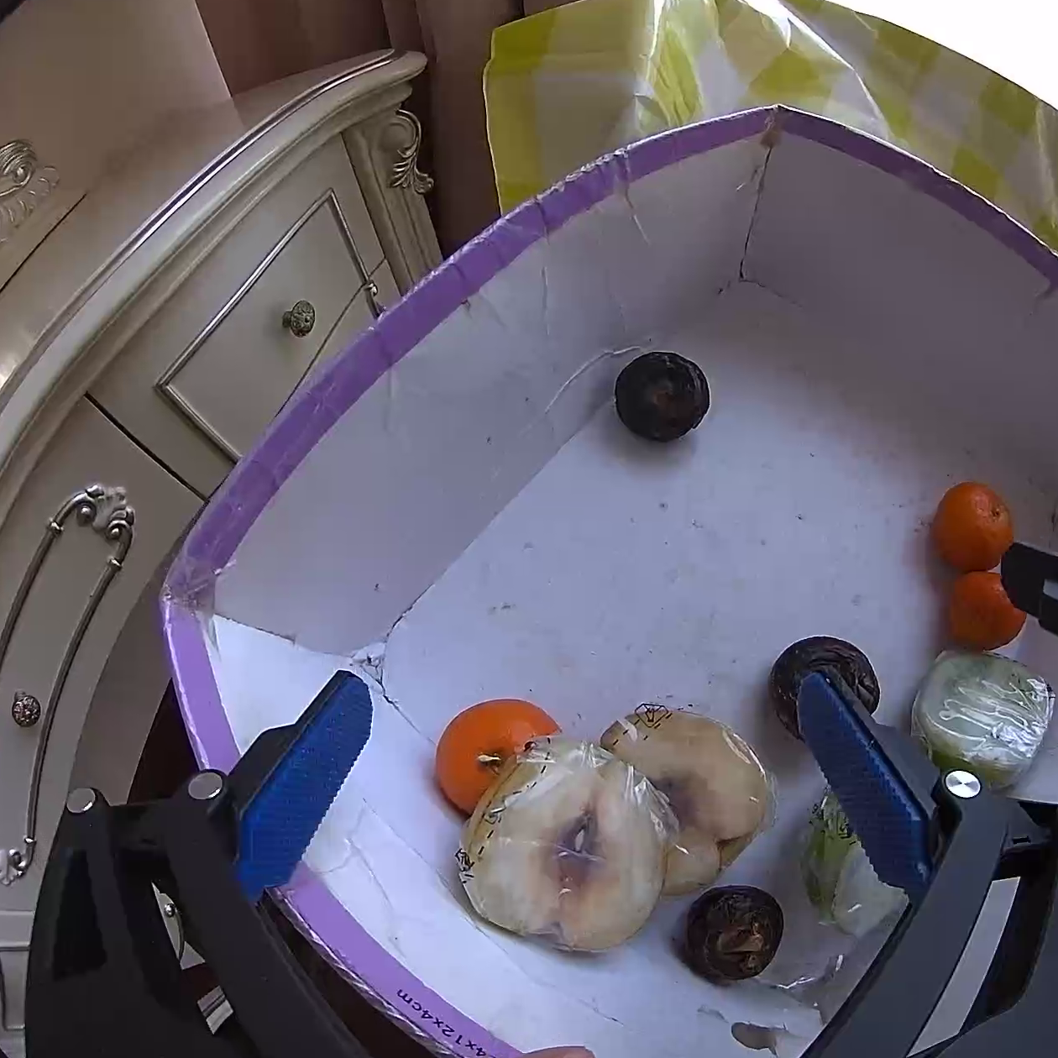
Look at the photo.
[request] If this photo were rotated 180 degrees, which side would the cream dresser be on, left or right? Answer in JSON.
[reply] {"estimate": "right"}
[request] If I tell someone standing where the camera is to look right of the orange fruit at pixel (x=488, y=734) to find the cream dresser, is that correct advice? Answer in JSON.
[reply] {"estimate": "no"}
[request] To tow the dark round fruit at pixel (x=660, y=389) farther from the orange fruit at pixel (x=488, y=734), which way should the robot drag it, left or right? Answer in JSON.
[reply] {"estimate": "right"}
